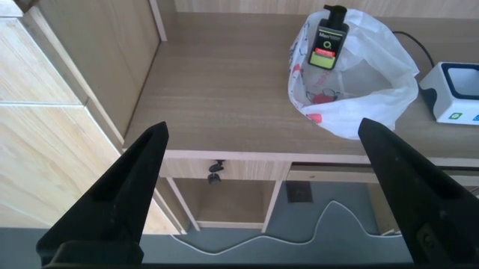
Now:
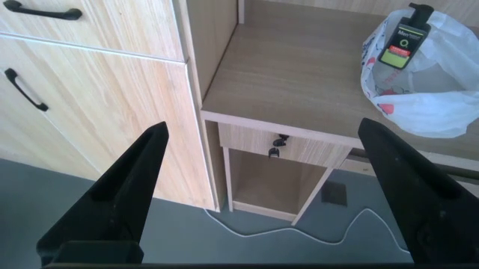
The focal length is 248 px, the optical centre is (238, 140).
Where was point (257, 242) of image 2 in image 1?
[229, 258]
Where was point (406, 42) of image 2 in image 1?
[328, 43]
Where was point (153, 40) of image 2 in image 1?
[36, 86]
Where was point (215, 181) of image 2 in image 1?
[170, 208]
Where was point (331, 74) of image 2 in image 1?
[261, 85]
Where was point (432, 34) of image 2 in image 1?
[354, 31]
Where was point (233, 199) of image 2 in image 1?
[197, 219]
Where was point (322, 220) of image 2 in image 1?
[291, 222]
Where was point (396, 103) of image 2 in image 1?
[323, 112]
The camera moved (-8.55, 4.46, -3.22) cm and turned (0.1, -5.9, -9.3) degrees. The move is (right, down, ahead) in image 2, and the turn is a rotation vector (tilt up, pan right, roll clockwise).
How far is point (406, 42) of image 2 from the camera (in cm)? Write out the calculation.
Match in image 1: (328, 43)
Lens distortion: small
Corrected for the turn = (328, 43) rotated by (-0.1, 5.9, 9.3) degrees = (373, 58)
Disparity in x = 373 - 406 = -33 px
Pixels from centre = 373 - 238 = 135 px
Depth = (focal length * move right - pixels from centre * move ahead) / disparity = (248 * (-8.55) - 135 * (-3.22)) / (-33) = (-2120.4 - (-434.7)) / (-33) = -1685.7 / (-33) = 51.1 cm
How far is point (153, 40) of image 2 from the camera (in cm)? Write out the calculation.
Match in image 1: (36, 86)
Lens distortion: small
Corrected for the turn = (36, 86) rotated by (-0.1, 5.9, 9.3) degrees = (85, 63)
Disparity in x = 85 - 153 = -68 px
Pixels from centre = 85 - 238 = -153 px
Depth = (focal length * move right - pixels from centre * move ahead) / disparity = (248 * (-8.55) - (-153) * (-3.22)) / (-68) = (-2120.4 - 492.66) / (-68) = -2613.06 / (-68) = 38.4 cm
